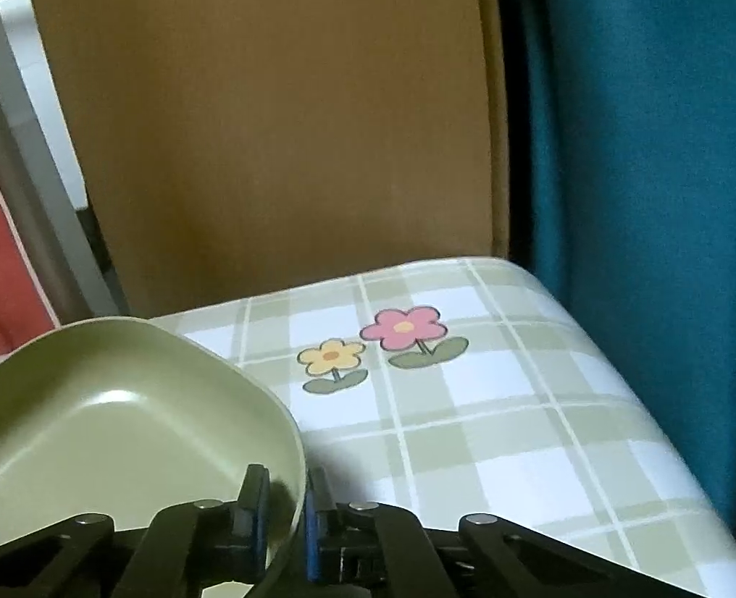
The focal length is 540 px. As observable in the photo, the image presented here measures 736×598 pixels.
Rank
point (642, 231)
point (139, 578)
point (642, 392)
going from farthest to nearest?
point (642, 392), point (642, 231), point (139, 578)

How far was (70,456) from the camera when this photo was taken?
16.9 cm

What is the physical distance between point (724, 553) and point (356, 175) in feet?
0.947

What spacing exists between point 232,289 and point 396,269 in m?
0.139

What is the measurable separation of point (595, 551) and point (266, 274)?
29.9cm

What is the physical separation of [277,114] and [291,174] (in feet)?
0.137

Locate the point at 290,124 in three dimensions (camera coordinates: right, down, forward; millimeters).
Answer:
(-46, -111, 329)

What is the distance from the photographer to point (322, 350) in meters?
0.261

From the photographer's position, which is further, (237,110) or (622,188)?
(237,110)

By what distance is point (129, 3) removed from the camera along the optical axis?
0.291 m

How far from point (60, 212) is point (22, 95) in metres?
0.092

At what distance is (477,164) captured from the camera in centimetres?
32.2

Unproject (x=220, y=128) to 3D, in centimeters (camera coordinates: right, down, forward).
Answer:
(-9.3, -11.4, 33.5)

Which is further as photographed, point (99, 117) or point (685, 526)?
point (99, 117)

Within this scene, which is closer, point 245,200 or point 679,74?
point 679,74

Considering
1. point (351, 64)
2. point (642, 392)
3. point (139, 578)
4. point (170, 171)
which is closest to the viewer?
point (139, 578)

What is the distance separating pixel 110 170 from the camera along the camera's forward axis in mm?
356

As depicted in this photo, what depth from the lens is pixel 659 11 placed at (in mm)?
185

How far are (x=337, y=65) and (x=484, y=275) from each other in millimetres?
151

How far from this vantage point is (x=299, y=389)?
0.236 meters

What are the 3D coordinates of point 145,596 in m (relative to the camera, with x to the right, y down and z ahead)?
(-0.028, 0.038, 0.058)

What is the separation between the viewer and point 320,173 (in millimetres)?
344

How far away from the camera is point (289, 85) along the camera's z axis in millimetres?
315
